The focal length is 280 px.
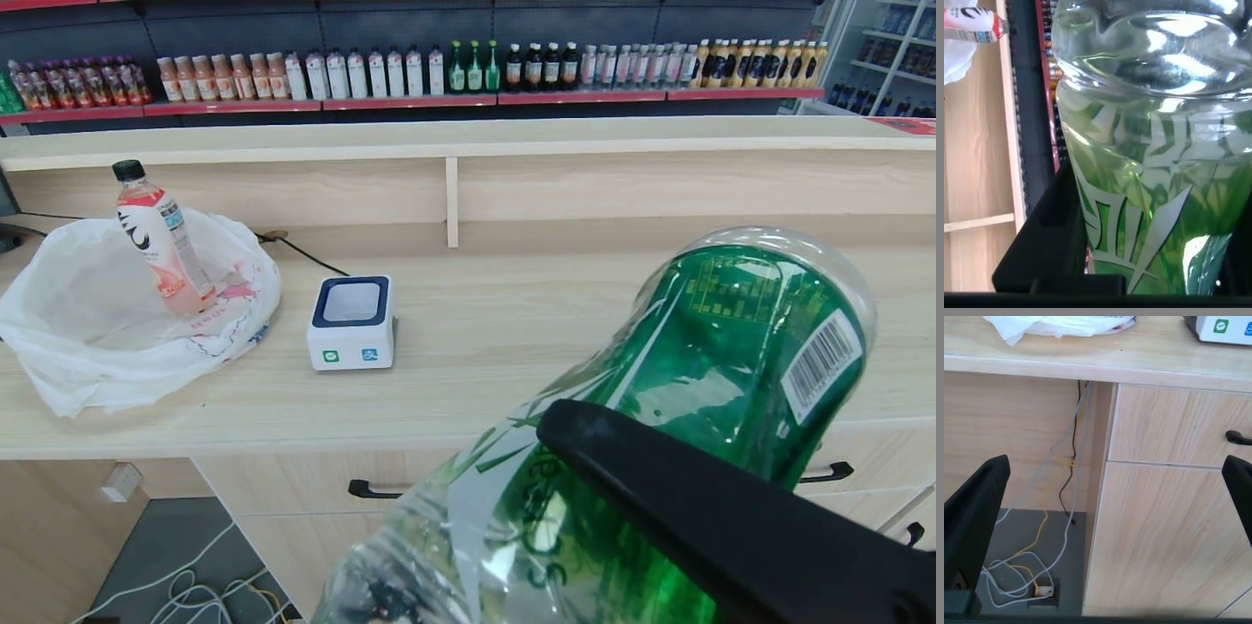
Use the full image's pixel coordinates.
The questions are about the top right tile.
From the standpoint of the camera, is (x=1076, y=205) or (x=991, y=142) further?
(x=991, y=142)

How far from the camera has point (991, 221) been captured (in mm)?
667

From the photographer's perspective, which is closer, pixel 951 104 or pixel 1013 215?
pixel 1013 215

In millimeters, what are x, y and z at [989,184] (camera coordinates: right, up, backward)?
(-274, -78, -769)

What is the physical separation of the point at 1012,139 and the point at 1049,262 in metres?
0.660

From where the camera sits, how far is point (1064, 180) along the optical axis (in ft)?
0.332

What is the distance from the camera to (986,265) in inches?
27.77

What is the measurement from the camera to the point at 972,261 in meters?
0.705

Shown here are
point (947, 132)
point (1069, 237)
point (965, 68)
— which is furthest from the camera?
point (947, 132)

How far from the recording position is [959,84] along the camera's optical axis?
2.688ft

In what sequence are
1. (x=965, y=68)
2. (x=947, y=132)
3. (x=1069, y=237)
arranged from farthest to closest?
(x=947, y=132) > (x=965, y=68) > (x=1069, y=237)

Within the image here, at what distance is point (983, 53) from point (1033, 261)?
35.16 inches

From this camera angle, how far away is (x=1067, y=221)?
87mm

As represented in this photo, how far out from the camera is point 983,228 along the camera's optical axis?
0.724 meters

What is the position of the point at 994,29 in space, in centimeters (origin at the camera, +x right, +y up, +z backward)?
(-20.2, 24.6, -59.2)

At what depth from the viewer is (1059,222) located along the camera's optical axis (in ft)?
0.289

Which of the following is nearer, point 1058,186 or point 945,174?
point 1058,186

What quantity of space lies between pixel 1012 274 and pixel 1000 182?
737 mm

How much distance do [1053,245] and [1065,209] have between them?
1.6 centimetres

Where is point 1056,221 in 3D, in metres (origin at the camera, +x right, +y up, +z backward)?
(-0.012, -0.021, -0.089)

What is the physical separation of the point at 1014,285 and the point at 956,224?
2.208 feet

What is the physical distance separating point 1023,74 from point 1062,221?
249.9cm

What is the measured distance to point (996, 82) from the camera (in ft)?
2.743
